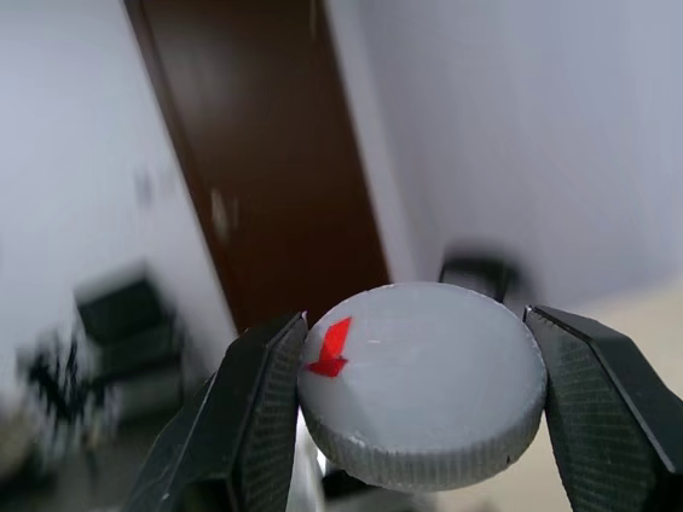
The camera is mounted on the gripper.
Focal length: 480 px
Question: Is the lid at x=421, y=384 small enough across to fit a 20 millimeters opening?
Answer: No.

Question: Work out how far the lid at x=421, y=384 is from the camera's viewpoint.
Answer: Roughly 8.7 centimeters.

